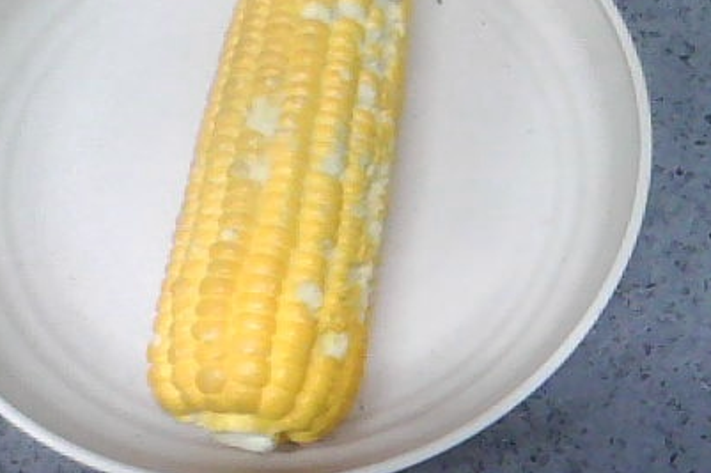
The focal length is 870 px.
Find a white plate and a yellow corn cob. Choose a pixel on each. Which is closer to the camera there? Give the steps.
White plate: pixel (57, 84), depth ~ 25.0 cm
Yellow corn cob: pixel (257, 349), depth ~ 17.9 cm
Compare the depths: 17.9 < 25.0
Closer: yellow corn cob
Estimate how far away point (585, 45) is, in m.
0.247
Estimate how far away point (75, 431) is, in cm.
20.3
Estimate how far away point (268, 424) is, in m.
0.185
